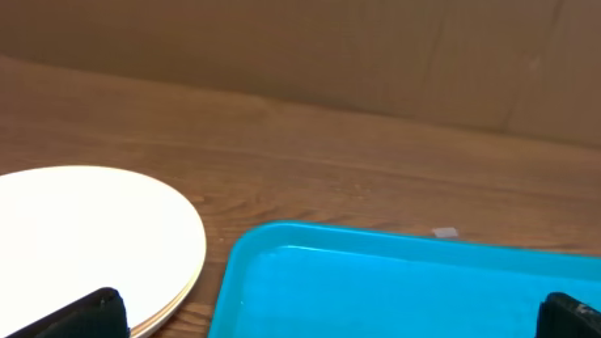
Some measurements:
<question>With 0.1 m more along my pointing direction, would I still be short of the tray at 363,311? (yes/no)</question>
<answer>yes</answer>
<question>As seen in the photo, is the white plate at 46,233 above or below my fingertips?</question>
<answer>above</answer>
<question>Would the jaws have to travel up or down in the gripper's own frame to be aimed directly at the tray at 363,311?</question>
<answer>down</answer>
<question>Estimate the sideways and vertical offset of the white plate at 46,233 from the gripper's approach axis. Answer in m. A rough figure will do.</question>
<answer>left 0.20 m; down 0.11 m</answer>
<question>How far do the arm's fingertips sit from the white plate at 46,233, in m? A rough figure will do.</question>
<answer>0.29 m</answer>
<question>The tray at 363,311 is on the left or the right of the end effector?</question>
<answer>right</answer>
